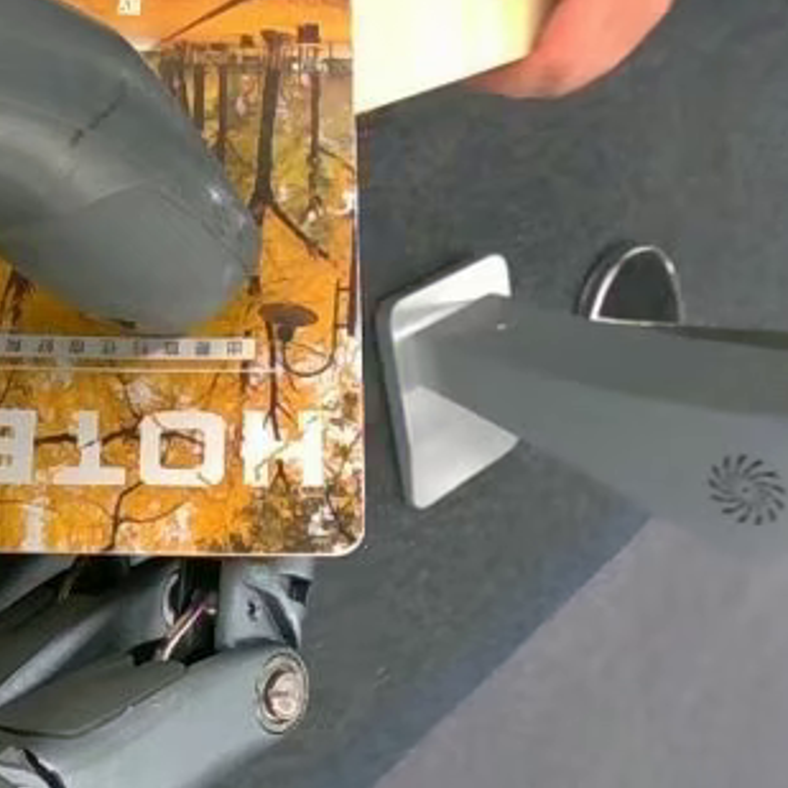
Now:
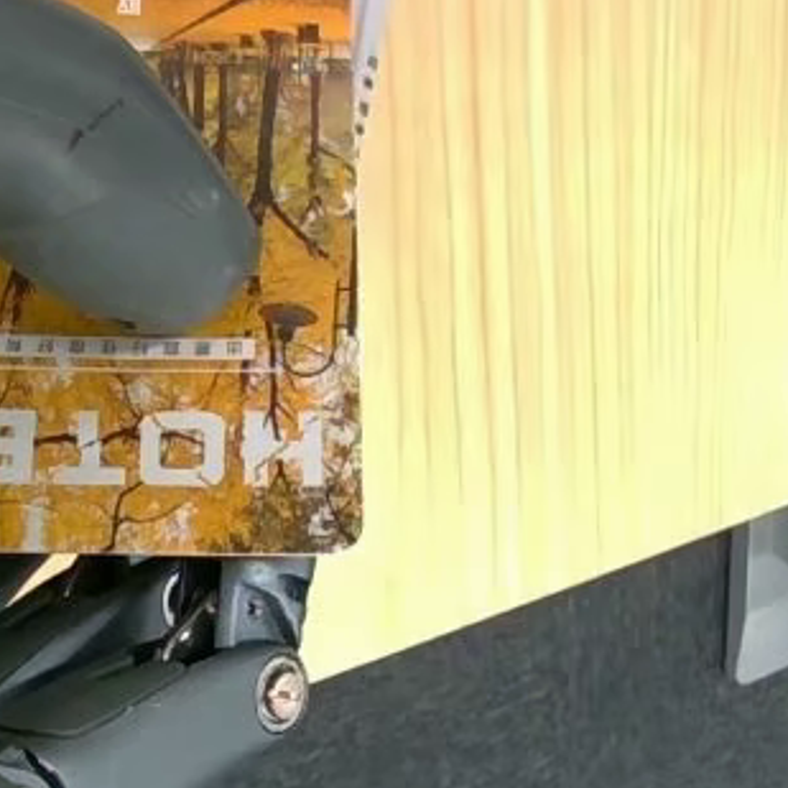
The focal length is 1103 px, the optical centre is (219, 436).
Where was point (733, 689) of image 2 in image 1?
[415, 515]
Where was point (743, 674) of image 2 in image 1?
[421, 500]
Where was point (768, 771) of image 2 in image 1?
[462, 583]
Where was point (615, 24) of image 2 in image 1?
out of view
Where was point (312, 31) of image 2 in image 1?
moved
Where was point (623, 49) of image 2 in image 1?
out of view
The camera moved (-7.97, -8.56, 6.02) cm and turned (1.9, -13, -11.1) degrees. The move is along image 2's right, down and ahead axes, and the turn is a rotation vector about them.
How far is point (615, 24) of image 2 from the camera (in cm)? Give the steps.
Match in image 1: out of view, so can't triangulate
Depth by eye ≈ 23.6 cm
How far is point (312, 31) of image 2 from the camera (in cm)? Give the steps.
Match in image 1: it moved, so can't triangulate
Depth by eye ≈ 13.2 cm
